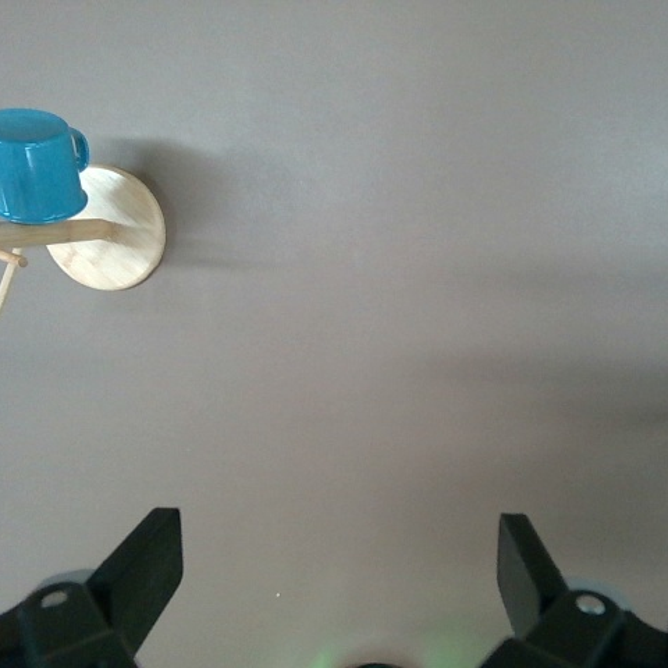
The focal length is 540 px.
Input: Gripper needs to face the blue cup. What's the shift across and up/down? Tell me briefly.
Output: 10 inches to the left and 7 inches up, roughly.
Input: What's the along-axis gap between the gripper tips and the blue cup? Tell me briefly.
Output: 11 inches forward.
